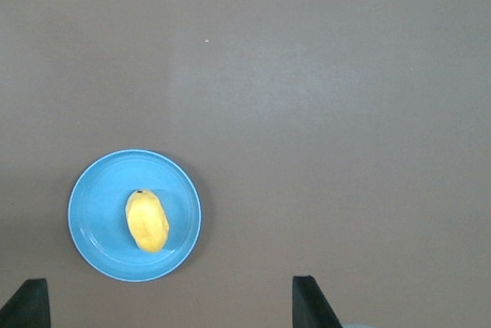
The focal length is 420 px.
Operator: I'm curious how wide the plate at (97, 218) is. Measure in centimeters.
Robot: around 19.6 centimeters
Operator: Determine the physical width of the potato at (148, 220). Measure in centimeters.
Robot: around 5.4 centimeters
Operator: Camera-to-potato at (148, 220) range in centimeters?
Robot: around 57.1 centimeters
